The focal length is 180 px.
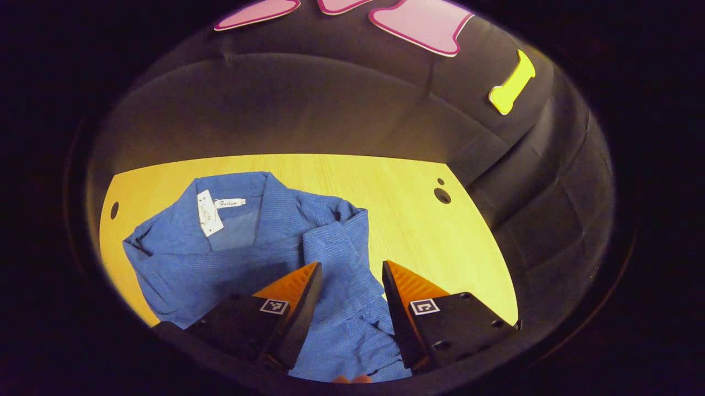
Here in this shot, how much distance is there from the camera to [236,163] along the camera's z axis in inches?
10.84
